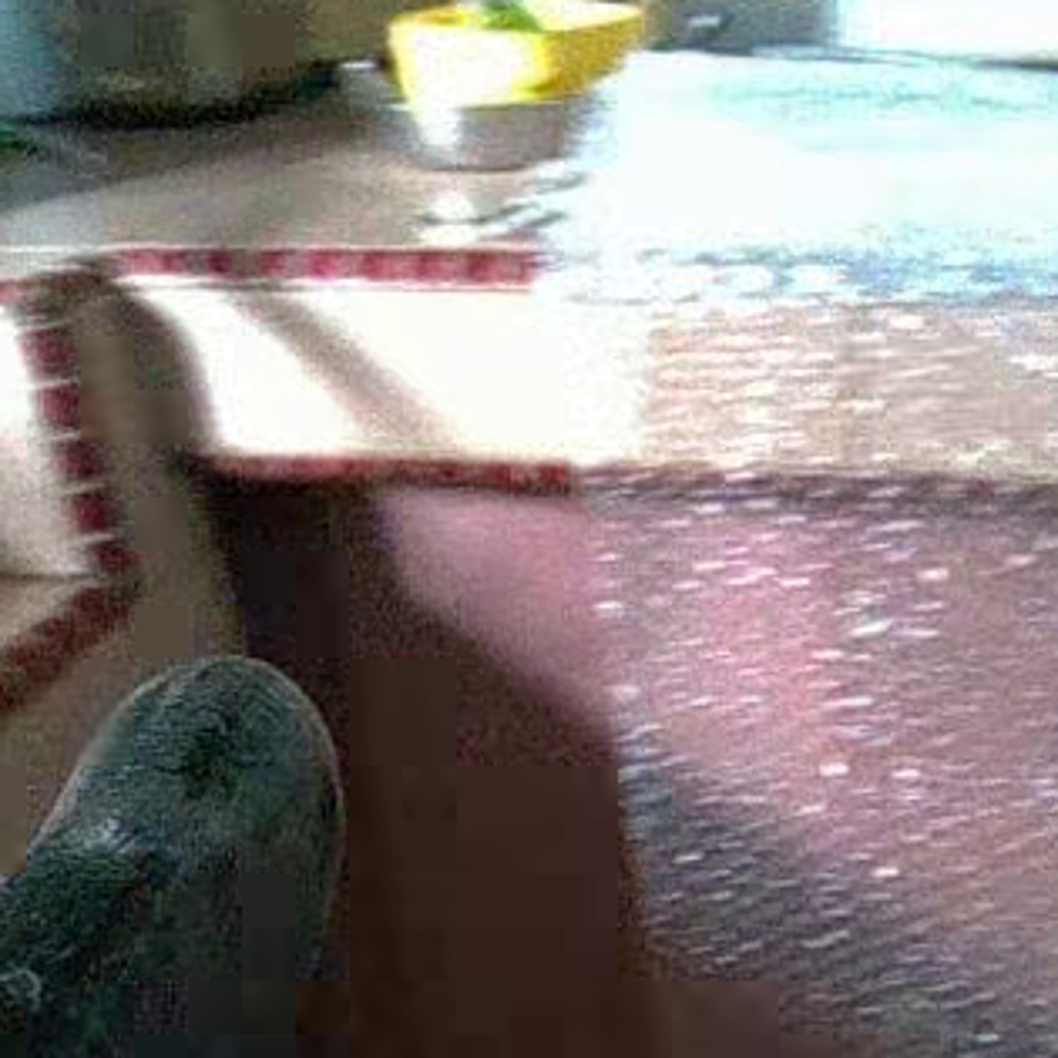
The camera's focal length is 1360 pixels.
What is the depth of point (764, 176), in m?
0.469
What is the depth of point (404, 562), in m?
0.575
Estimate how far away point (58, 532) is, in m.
0.488
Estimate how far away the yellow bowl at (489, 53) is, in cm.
59.3
